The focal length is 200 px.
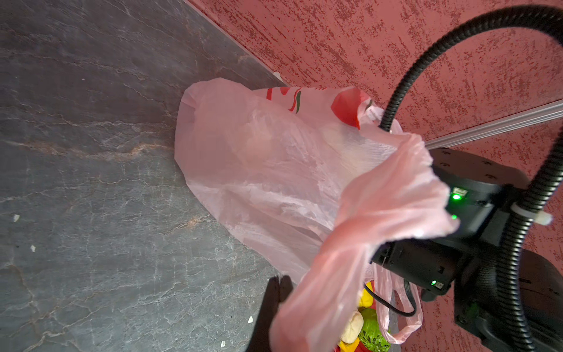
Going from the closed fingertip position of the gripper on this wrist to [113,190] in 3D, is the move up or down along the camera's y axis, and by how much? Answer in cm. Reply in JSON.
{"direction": "up", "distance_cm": 3.3}

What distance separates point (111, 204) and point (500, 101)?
914 millimetres

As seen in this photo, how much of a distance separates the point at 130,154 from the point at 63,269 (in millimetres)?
126

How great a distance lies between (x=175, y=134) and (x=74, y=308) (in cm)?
20.8

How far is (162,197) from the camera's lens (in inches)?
10.35

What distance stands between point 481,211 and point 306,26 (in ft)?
1.351

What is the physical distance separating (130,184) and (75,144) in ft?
0.210

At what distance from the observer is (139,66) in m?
0.278

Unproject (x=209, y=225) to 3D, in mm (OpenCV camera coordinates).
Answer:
(-104, 71, 298)

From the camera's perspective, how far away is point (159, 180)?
0.867 ft

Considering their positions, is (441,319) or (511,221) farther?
(441,319)

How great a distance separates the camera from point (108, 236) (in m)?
0.218

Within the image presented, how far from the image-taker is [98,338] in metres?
0.198

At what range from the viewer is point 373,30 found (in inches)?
15.74

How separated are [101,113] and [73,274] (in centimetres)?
16.7

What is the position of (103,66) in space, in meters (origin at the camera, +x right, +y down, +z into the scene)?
(-0.222, -0.127, 0.249)

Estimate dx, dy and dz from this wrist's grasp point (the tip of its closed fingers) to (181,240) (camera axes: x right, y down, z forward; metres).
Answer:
(-0.131, 0.032, 0.174)

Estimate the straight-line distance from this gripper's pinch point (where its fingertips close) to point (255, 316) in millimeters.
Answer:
276

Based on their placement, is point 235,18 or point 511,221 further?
point 235,18

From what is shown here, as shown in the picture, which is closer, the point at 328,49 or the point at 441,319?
the point at 328,49

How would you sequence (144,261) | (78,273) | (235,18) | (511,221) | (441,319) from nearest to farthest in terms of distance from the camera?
(511,221) < (78,273) < (144,261) < (235,18) < (441,319)

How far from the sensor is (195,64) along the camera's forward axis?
33.9cm

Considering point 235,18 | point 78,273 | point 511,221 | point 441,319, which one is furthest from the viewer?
point 441,319

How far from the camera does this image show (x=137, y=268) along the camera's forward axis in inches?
9.05

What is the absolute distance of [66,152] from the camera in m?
0.210

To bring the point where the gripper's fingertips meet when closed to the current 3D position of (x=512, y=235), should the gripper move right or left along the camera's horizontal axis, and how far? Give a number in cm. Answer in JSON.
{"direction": "right", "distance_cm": 15.9}

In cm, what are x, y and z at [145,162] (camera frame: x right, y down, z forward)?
(-17.4, -1.4, 25.7)
